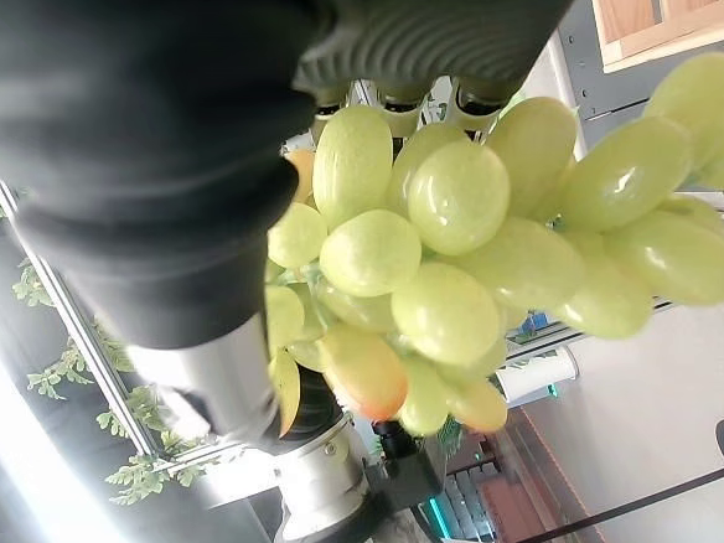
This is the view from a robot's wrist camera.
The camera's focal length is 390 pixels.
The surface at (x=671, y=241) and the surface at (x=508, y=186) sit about 4.1 centimeters from each other.
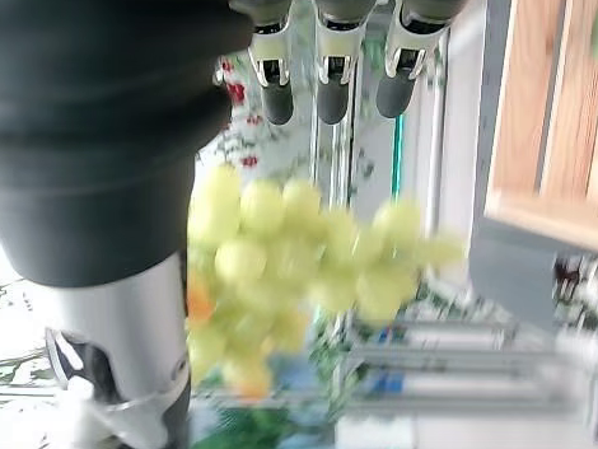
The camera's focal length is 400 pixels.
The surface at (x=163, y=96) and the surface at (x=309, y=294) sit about 12.5 centimeters from each other.
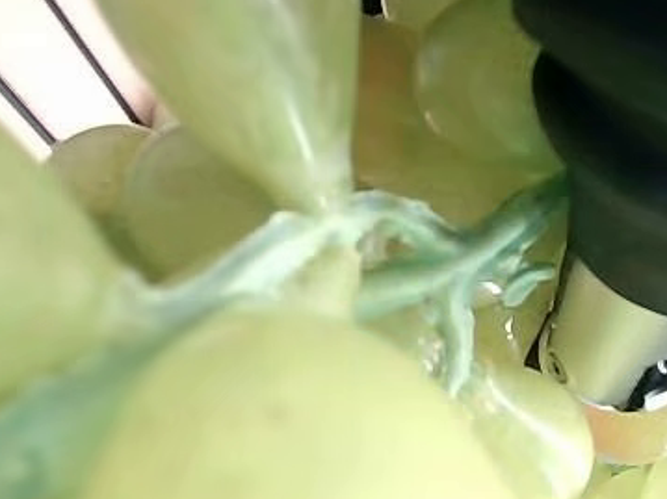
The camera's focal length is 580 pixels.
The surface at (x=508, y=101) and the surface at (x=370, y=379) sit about 4.0 centimeters from each other.
